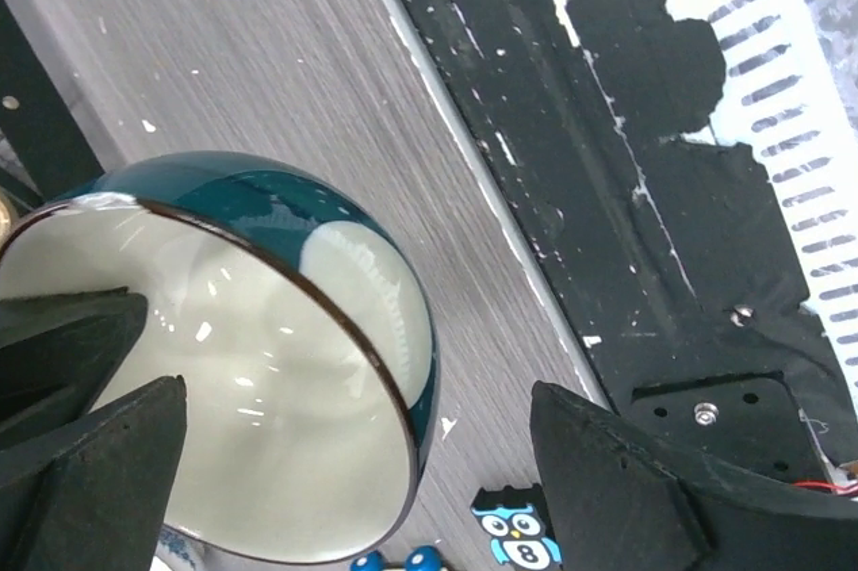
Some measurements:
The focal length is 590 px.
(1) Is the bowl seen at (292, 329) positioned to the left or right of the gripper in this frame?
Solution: left
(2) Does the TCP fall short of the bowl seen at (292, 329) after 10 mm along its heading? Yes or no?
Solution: yes
